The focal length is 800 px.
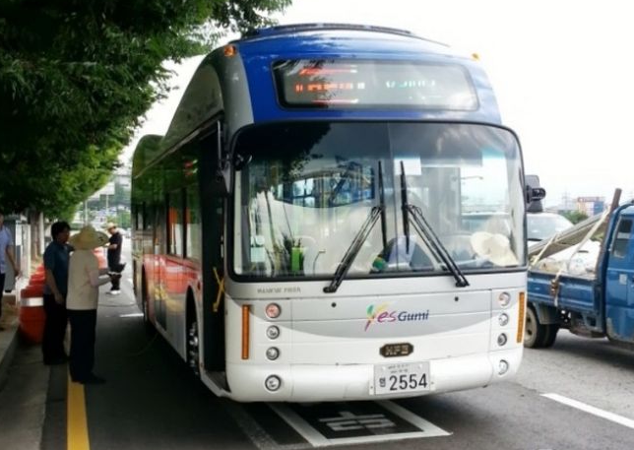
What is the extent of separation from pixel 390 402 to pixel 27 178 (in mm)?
9185

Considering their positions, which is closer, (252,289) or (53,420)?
(252,289)

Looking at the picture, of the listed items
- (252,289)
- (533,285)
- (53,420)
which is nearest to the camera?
(252,289)

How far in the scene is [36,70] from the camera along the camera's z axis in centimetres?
699

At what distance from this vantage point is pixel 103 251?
3065 cm

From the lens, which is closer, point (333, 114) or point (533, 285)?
point (333, 114)

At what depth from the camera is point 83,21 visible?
24.4 feet

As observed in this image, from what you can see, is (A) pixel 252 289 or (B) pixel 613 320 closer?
(A) pixel 252 289

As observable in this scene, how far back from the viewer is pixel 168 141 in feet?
31.2

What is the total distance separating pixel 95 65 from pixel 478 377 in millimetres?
4369

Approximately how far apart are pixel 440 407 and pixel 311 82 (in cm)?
330

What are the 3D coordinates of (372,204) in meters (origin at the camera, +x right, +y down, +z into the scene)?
(0.43, -0.16, 6.18)

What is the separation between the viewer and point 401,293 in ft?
20.2

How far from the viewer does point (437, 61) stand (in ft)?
21.9

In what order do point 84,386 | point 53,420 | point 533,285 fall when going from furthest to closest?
point 533,285
point 84,386
point 53,420

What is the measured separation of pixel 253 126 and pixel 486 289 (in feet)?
7.45

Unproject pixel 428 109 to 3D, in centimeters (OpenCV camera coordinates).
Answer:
(90, -93, 645)

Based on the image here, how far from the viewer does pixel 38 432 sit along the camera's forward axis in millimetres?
6747

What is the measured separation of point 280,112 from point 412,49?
1.37 m

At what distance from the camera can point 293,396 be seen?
598cm

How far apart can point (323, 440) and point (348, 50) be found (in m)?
3.14

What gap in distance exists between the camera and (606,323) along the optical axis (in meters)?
9.39

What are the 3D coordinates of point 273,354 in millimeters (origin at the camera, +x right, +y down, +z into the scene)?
(-327, 970, 5958)
